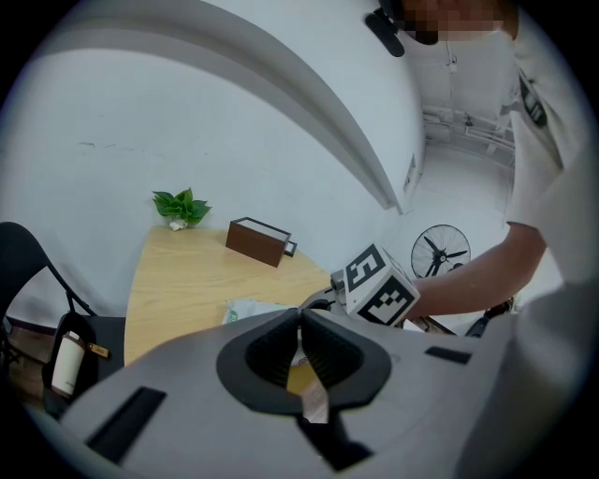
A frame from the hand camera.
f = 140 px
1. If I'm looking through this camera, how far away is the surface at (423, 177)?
81.8 inches
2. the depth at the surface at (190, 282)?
10.7 inches
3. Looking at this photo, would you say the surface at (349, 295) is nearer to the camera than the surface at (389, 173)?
yep
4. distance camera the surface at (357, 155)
38.5 inches
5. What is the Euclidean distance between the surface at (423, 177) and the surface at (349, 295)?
129.1 inches
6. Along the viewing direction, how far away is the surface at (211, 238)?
19.3 inches
